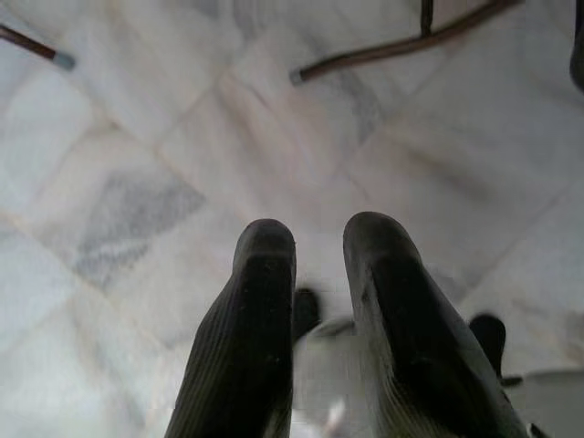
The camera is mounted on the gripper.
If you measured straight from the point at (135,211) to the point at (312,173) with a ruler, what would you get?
About 321 mm
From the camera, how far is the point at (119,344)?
About 639 mm
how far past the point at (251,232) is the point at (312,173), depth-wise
About 570 mm
